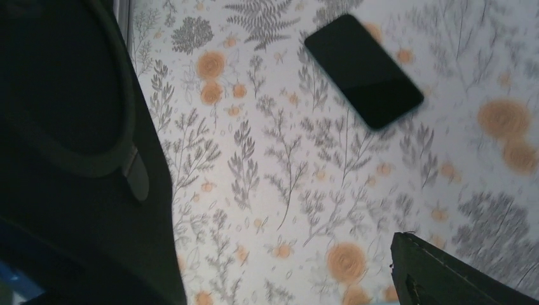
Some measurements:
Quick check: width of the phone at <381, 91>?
Something like 0.067 m.
